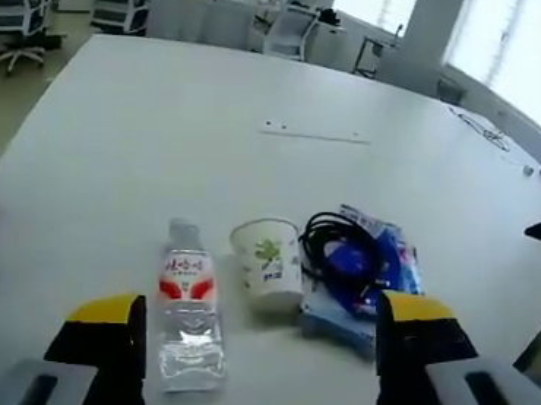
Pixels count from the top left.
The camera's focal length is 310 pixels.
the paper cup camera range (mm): 278
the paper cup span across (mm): 55
